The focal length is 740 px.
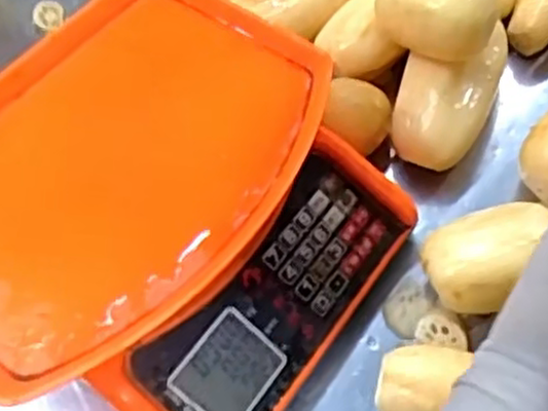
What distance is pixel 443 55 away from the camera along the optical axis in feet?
1.811

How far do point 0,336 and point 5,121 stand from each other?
0.516 ft

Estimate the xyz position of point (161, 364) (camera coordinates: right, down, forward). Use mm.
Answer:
(-64, 93, 484)

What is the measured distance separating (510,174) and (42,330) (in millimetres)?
363

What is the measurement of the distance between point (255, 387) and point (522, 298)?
0.201 meters

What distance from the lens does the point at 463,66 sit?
0.570 m

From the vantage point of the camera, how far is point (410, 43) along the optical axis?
57.0cm

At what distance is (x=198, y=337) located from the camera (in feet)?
1.620

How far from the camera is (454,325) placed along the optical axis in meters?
0.522

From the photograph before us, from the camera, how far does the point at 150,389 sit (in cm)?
48.1

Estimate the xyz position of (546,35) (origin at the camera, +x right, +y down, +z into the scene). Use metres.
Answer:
(0.246, -0.152, 0.630)

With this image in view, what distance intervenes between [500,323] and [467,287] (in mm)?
110

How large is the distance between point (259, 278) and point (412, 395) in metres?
0.122

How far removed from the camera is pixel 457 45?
1.764 ft

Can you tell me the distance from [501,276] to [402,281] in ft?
0.321

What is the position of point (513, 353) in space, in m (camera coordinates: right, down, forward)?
(0.119, 0.074, 0.366)

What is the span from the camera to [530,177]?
0.563 m

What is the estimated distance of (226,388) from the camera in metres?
0.500

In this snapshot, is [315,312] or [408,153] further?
[408,153]
